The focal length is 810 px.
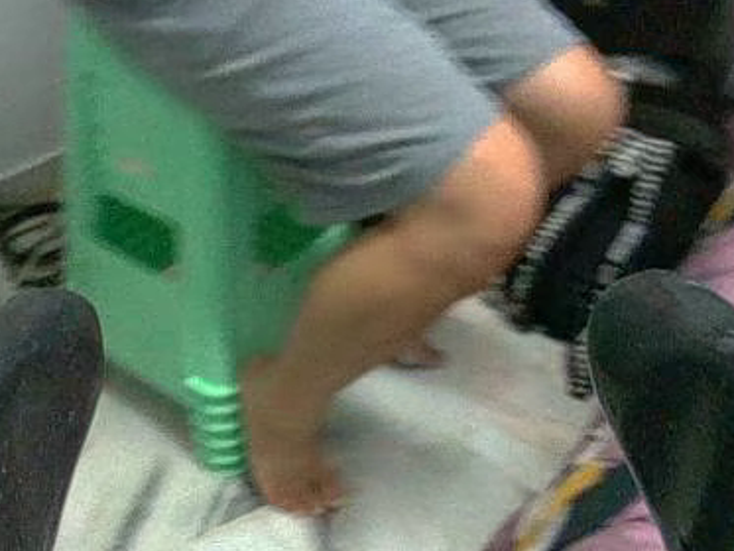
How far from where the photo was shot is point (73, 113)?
36.71 inches

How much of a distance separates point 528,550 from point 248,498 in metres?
0.48

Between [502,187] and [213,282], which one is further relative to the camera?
[213,282]

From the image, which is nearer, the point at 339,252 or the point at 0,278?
the point at 339,252

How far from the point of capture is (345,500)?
40.42 inches

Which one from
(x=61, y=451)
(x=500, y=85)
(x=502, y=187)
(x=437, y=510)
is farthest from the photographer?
(x=437, y=510)

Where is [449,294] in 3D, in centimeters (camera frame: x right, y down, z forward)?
(7.3, 1.8, 73.6)

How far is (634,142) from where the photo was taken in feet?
3.73

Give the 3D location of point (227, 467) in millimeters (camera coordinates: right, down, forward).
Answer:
(-185, 254, 1042)

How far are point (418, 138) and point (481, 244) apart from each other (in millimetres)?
106

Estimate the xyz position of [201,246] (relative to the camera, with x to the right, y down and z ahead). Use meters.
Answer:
(-0.187, -0.031, 0.891)

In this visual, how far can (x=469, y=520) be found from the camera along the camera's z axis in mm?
1009

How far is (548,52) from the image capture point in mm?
820

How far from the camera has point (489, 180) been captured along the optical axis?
2.254ft

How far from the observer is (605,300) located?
10.5 cm

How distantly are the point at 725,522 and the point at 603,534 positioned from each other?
49.4 centimetres

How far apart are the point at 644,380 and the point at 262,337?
2.991 ft

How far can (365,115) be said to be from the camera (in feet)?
2.28

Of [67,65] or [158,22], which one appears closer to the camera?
[158,22]

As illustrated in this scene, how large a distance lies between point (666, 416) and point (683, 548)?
0.01 m

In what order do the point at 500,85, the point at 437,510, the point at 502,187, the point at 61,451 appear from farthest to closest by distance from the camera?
1. the point at 437,510
2. the point at 500,85
3. the point at 502,187
4. the point at 61,451

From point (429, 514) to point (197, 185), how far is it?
501 mm

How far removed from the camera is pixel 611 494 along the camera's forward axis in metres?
0.59
